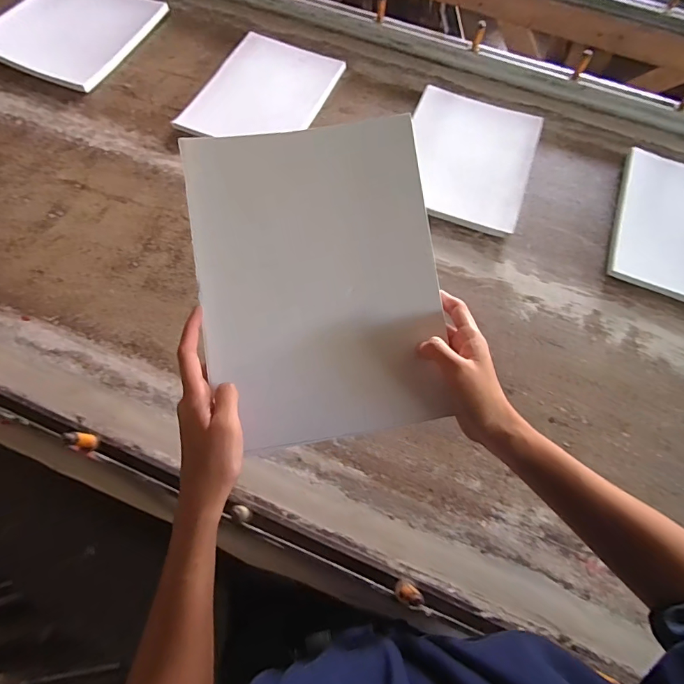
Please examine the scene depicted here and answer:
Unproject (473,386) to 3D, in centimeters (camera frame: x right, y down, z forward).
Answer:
(10.4, 3.5, 33.1)

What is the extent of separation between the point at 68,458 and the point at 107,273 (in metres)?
0.254

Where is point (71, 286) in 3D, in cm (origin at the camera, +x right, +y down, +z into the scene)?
(-37.6, -7.7, 58.1)

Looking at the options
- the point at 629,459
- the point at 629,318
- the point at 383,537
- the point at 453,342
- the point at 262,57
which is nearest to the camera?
the point at 453,342

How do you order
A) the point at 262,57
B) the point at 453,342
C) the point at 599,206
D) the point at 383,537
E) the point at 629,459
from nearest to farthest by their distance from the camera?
the point at 453,342
the point at 383,537
the point at 629,459
the point at 599,206
the point at 262,57

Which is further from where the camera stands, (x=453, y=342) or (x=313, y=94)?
(x=313, y=94)

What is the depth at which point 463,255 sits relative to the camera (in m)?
0.636

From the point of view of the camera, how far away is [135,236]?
0.618 metres

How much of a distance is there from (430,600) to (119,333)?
493 mm

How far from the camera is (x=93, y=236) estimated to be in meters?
0.618

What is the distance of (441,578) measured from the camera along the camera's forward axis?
464 millimetres

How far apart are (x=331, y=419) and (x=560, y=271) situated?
1.532 feet

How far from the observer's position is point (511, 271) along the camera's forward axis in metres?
0.632

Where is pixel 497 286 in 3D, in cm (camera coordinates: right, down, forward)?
(22.8, -8.1, 61.4)

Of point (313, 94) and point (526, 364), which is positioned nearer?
point (526, 364)

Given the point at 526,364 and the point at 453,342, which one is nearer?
the point at 453,342

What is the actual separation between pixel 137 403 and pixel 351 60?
73.3 cm

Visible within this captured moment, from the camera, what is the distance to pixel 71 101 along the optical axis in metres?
0.726

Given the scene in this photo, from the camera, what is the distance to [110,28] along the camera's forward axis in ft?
2.593

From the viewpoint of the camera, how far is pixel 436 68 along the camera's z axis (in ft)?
2.605

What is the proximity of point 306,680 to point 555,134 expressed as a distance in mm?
851

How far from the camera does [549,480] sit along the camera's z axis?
33.6cm

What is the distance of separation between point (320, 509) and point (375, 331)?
241 mm
